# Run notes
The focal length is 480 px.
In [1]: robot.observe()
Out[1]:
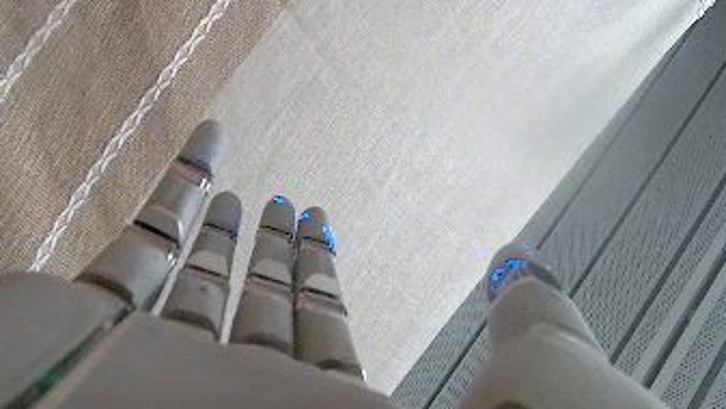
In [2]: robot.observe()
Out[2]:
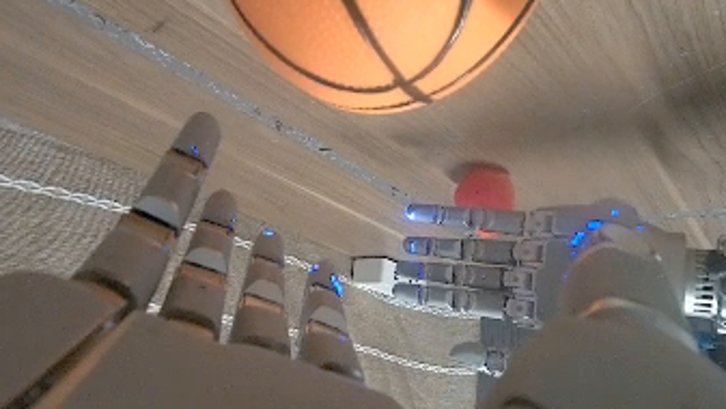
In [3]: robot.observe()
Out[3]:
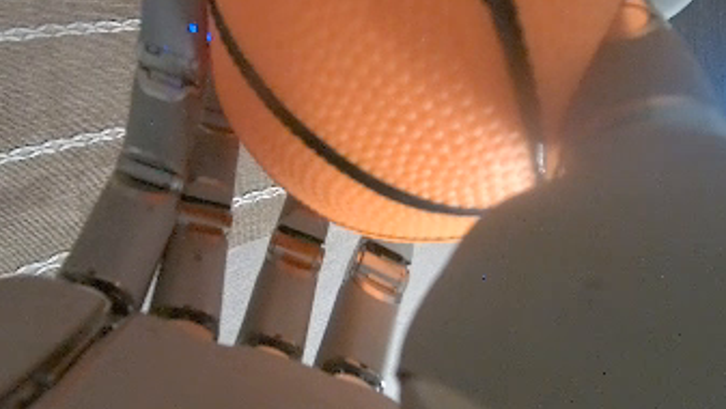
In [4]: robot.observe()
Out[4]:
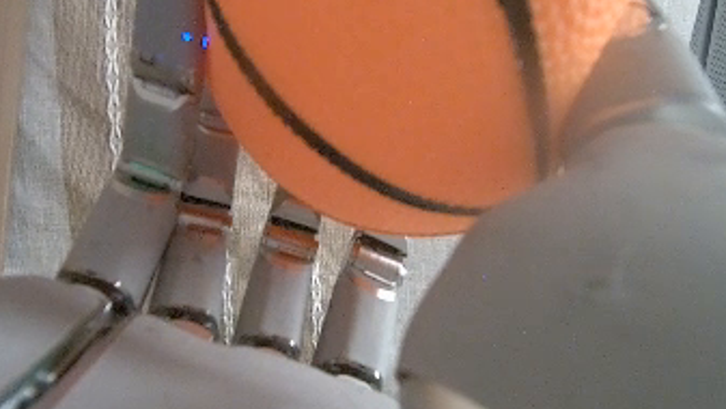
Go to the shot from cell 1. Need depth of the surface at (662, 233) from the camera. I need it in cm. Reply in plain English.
Looking through the camera, the surface at (662, 233) is about 133.6 centimeters away.

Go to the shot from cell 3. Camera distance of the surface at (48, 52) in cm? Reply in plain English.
Relative to the camera, the surface at (48, 52) sits at a depth of 45.2 centimeters.

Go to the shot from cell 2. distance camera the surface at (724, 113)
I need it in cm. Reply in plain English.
The distance from the camera to the surface at (724, 113) is 35.2 centimeters.

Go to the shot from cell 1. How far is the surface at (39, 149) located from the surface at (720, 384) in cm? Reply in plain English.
A string stretched from the surface at (39, 149) to the surface at (720, 384) would measure 126.5 centimeters.

